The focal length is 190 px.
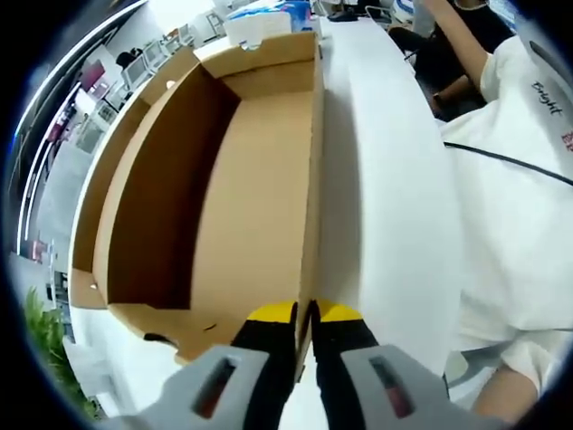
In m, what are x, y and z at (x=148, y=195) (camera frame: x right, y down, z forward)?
(-0.130, -0.019, 0.145)

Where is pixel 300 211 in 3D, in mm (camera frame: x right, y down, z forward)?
(12, -3, 170)

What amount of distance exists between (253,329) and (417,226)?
6.08 inches

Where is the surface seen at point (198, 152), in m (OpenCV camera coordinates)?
(-0.107, -0.075, 0.206)

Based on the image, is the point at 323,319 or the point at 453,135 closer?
the point at 323,319

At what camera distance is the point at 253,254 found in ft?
0.549

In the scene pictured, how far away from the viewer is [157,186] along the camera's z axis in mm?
155

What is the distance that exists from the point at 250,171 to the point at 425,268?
195 millimetres

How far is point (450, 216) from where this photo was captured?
0.134 meters

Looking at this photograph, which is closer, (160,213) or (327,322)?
(327,322)

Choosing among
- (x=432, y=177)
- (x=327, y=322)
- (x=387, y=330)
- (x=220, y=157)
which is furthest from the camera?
(x=220, y=157)

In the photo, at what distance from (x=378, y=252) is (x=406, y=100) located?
208 mm

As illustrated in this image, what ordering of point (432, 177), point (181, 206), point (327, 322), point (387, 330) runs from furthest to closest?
1. point (181, 206)
2. point (432, 177)
3. point (387, 330)
4. point (327, 322)

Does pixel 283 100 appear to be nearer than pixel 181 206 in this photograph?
No

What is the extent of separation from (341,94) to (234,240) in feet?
0.732

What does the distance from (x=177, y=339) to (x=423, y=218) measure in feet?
0.706

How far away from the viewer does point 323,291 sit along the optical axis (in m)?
0.147

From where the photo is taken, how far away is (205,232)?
0.187m

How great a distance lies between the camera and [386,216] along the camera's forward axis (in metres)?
0.152

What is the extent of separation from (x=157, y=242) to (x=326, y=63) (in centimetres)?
35.2

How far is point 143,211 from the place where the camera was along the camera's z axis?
5.51 inches

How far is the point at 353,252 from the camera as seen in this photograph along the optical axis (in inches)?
5.93

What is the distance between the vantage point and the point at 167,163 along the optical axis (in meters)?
0.163
